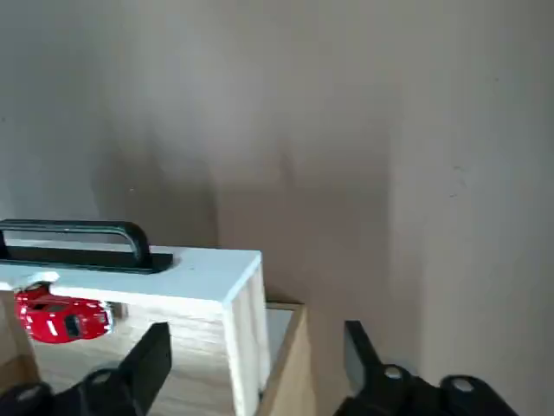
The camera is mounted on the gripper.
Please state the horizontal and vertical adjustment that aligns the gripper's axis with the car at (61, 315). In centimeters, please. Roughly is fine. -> 16 centimeters left, 4 centimeters down
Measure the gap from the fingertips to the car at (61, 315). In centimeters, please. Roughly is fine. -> Approximately 19 centimeters
